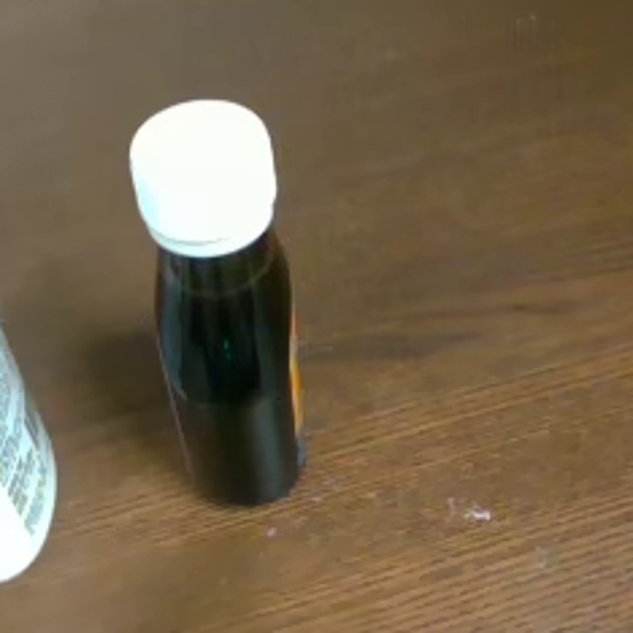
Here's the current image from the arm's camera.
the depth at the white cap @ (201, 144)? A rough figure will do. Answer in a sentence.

Relative to the camera, the white cap @ (201, 144) sits at a depth of 18cm.

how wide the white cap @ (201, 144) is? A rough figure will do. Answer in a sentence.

A grasp on the white cap @ (201, 144) requires a jaw opening of about 3cm.

